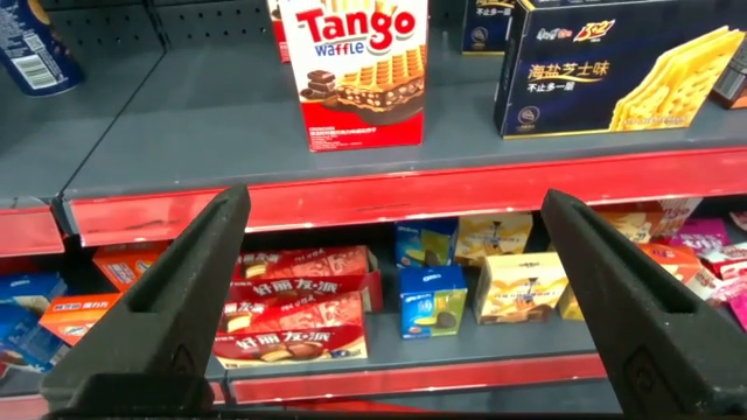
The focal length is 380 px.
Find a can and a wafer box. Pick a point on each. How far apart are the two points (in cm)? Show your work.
Can: at (44, 71), depth ≈ 38.1 cm
Wafer box: at (621, 77), depth ≈ 27.5 cm
Difference in the image plane ≈ 51.6 cm
Depth difference = 38.1 − 27.5 = 10.6 cm
Distance = √(difference in the image plane² + depth difference²) = √(51.6² + 10.6²) = 52.7 cm
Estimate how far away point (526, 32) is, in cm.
25.1
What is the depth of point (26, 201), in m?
0.288
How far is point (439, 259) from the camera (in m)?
0.631
